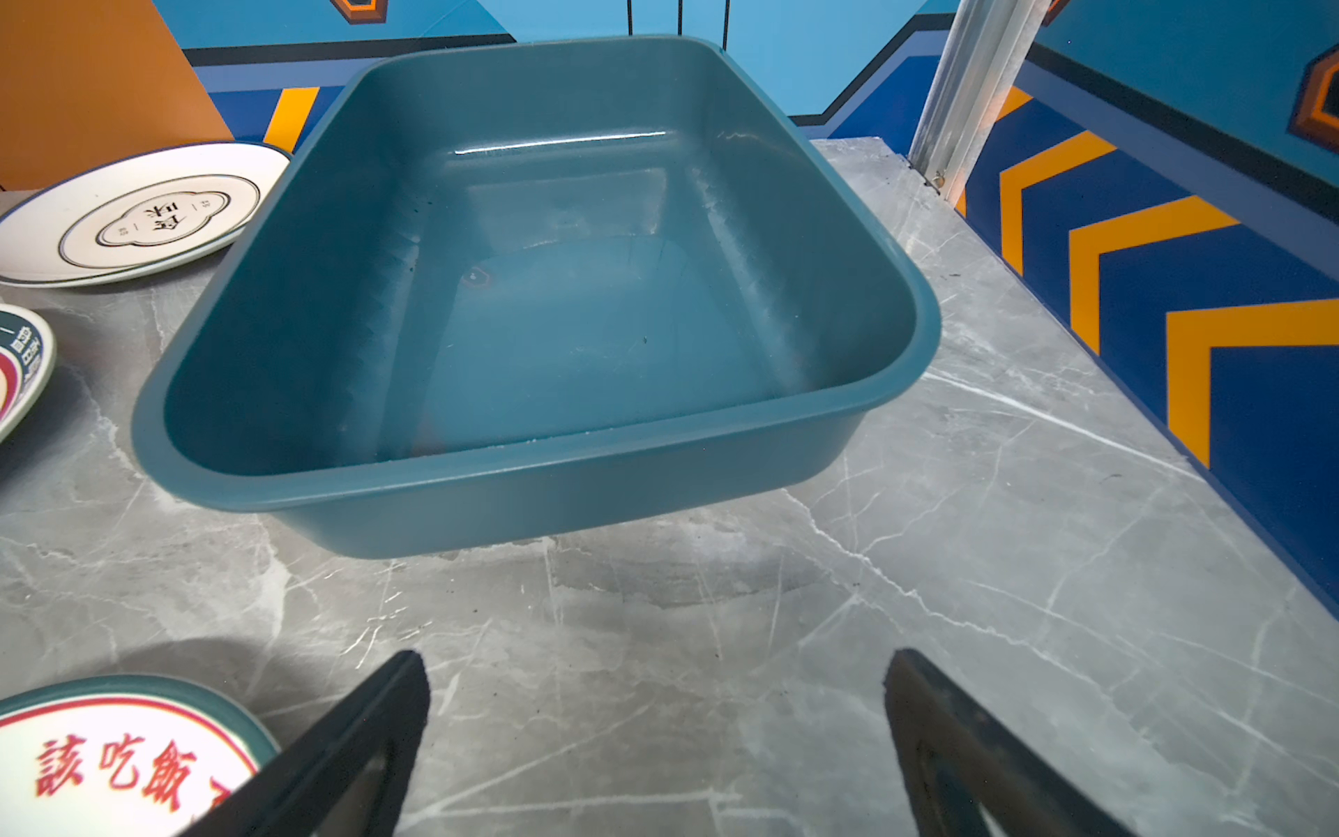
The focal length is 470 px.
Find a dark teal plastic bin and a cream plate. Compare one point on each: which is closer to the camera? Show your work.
Dark teal plastic bin: pixel (560, 306), depth ≈ 26.4 cm
Cream plate: pixel (160, 207), depth ≈ 34.0 cm
Depths: 26.4 < 34.0
Answer: dark teal plastic bin
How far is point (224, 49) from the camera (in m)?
0.34
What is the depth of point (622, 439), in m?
0.12
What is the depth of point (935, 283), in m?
0.28
